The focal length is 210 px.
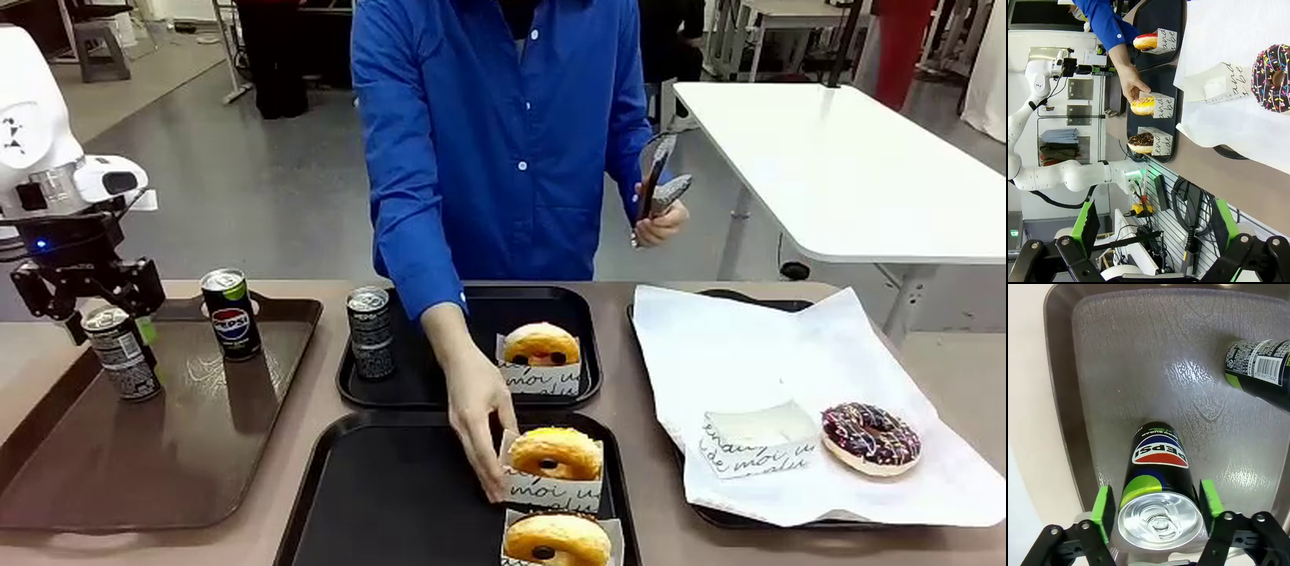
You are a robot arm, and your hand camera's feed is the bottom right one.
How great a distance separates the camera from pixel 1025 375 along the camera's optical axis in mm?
200

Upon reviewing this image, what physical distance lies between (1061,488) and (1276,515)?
32.1 centimetres

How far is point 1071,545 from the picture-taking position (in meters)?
0.092

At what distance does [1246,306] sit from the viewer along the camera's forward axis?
179mm

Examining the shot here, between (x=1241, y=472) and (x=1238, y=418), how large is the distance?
0.243 feet

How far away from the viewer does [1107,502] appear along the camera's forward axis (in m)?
0.126

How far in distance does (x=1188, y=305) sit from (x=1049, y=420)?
7.41 inches

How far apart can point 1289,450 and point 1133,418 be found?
0.207 meters

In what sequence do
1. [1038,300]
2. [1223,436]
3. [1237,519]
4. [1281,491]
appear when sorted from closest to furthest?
[1237,519], [1038,300], [1223,436], [1281,491]

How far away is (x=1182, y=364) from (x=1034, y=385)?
0.157 m

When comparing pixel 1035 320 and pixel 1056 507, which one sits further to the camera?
pixel 1056 507

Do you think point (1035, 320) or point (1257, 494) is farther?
point (1257, 494)

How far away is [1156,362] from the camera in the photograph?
0.654 ft

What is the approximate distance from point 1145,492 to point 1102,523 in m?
0.029

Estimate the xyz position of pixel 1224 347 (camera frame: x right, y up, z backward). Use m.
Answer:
(0.075, 0.078, -0.195)

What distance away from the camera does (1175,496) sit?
0.113 metres

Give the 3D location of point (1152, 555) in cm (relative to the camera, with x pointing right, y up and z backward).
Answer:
(0.5, -20.8, -29.7)

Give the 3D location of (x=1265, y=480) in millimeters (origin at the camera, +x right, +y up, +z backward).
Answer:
(158, -74, -254)

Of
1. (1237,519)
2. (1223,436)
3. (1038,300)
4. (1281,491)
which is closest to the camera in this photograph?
(1237,519)

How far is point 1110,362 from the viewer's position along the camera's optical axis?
7.81 inches

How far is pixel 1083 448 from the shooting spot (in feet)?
0.728

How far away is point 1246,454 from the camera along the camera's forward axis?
9.37 inches

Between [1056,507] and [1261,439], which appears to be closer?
[1261,439]
